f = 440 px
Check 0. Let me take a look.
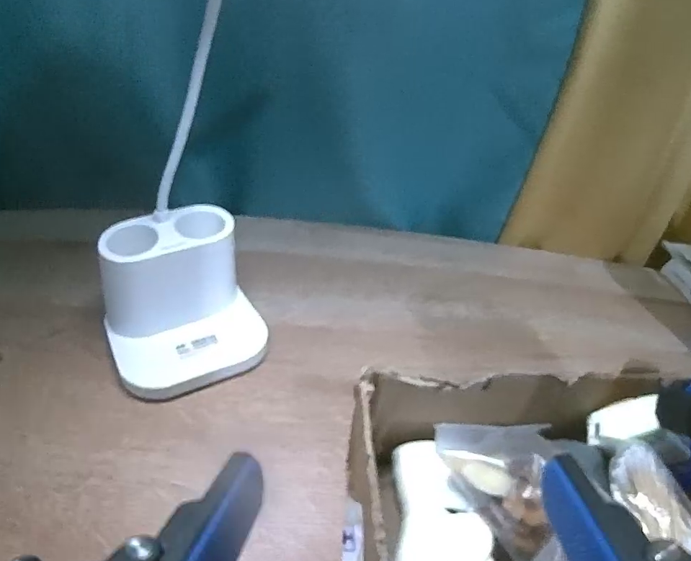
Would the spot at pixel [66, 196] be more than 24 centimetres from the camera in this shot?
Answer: Yes
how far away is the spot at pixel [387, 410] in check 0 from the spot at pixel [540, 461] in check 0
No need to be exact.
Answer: Somewhere around 7 centimetres.
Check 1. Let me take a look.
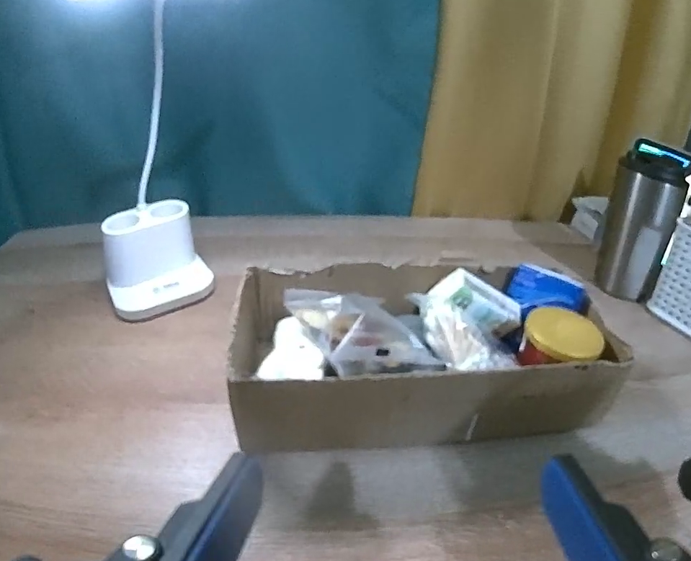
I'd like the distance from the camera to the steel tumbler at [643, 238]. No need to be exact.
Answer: About 39 centimetres.
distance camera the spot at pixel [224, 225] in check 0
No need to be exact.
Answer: Roughly 28 centimetres from the viewpoint.
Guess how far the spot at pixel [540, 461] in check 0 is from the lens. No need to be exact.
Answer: It's about 15 centimetres away.
